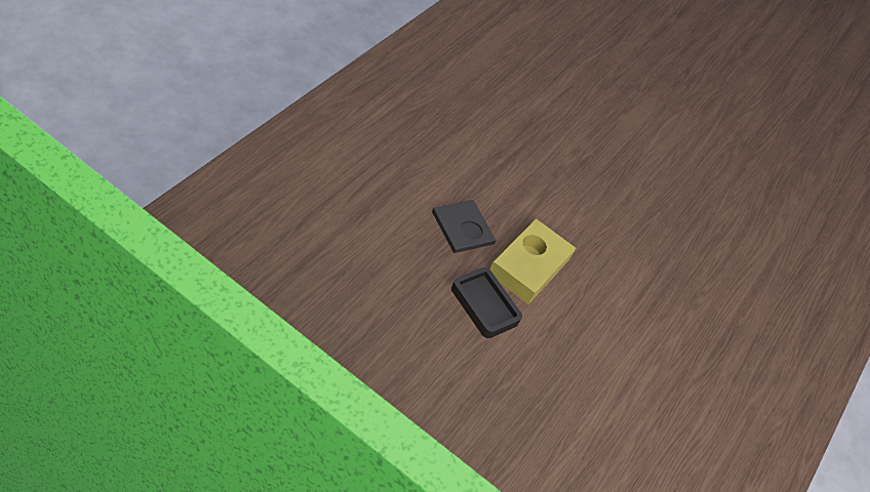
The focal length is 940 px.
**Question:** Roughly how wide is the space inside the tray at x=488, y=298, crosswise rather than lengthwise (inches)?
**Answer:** 1.5 inches.

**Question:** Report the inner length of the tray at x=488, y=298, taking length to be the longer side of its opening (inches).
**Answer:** 2.5 inches.

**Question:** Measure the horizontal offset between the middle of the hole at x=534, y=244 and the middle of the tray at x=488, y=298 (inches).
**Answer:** 3.7 inches.

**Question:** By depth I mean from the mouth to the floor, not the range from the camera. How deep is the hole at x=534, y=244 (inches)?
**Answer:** 0.8 inches.

